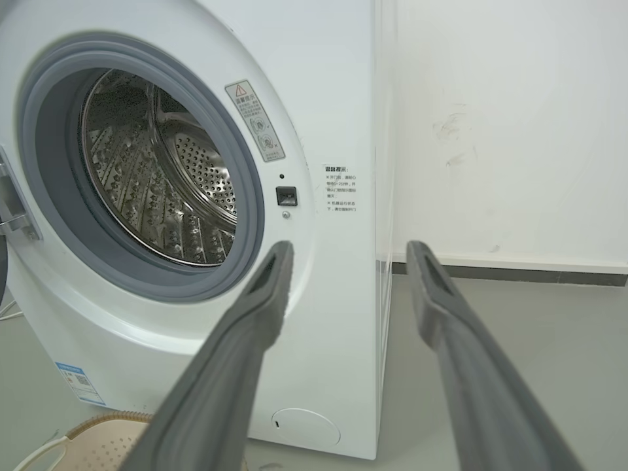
- Which is nearer in depth, the spot at pixel x=354, y=398 or the spot at pixel x=396, y=352?
a. the spot at pixel x=354, y=398 b. the spot at pixel x=396, y=352
- a. the spot at pixel x=354, y=398
- What is the distance between the camera and the spot at pixel x=187, y=156?
a. 81.4 centimetres b. 52.1 centimetres
- a. 81.4 centimetres
- Which is the more distant of the spot at pixel x=462, y=317 and the spot at pixel x=7, y=334?
a. the spot at pixel x=7, y=334 b. the spot at pixel x=462, y=317
- a. the spot at pixel x=7, y=334
- Let me check the distance from the spot at pixel x=187, y=156 to the spot at pixel x=462, y=317.
a. 83.7 centimetres b. 52.8 centimetres
- a. 83.7 centimetres
- depth of the spot at pixel x=71, y=222
a. 87.4 centimetres b. 154.6 centimetres c. 273.4 centimetres d. 49.4 centimetres
- d. 49.4 centimetres
